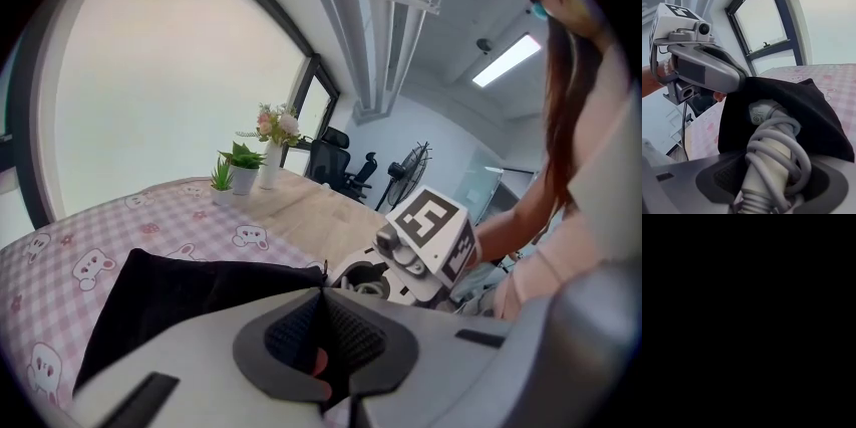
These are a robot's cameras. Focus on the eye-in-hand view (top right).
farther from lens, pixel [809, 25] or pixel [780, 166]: pixel [809, 25]
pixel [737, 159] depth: 3.0 inches
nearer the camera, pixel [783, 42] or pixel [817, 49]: pixel [817, 49]
